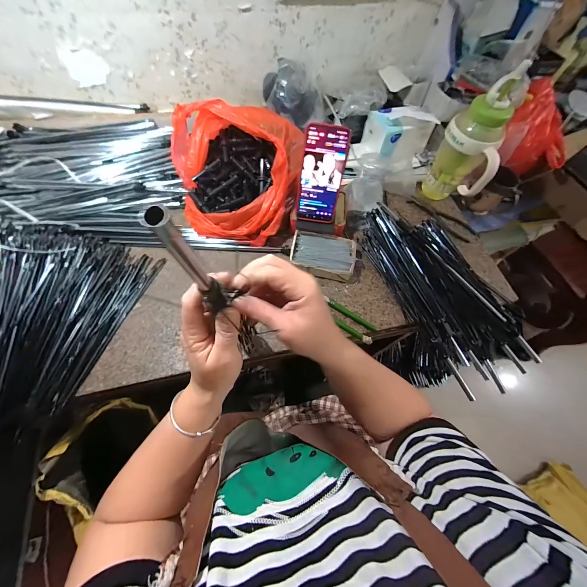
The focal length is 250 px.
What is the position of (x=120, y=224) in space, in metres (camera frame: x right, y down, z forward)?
(-0.371, -0.148, 0.545)

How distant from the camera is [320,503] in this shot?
21.8 centimetres

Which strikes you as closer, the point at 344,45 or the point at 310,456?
the point at 310,456

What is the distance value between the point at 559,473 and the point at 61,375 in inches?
65.73

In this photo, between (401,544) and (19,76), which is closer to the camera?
(401,544)

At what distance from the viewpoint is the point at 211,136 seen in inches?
20.62

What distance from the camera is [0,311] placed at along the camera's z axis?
0.401 metres

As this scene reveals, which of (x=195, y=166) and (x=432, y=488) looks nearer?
(x=432, y=488)

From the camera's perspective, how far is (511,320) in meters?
0.479

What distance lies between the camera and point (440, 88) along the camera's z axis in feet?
2.082

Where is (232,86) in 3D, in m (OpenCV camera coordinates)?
(-0.154, -0.527, 0.649)

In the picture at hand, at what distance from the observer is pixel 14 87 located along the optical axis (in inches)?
21.78

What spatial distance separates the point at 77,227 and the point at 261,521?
0.599 meters

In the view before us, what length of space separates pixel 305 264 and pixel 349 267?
89mm

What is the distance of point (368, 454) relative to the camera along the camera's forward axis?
0.258 meters

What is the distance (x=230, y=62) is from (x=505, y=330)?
2.737 feet

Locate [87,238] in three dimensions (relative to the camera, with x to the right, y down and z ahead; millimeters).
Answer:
(-407, -109, 504)

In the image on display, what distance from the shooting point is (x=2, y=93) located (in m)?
0.556

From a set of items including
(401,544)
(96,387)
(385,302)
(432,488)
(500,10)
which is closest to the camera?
(401,544)

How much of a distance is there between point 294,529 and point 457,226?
2.223ft

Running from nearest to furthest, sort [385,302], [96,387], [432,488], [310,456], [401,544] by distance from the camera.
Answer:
1. [401,544]
2. [432,488]
3. [310,456]
4. [96,387]
5. [385,302]

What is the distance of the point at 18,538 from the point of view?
0.418m

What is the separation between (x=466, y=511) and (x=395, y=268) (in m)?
0.418
